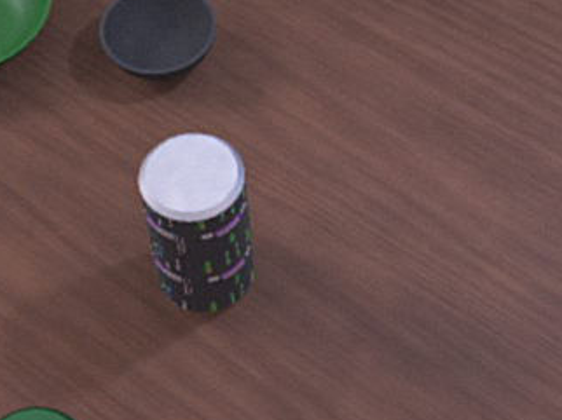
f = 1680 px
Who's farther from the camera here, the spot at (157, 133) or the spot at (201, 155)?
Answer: spot at (157, 133)
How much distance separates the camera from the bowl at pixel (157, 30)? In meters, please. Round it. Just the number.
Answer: 1.3
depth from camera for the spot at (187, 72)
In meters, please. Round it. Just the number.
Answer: 1.2
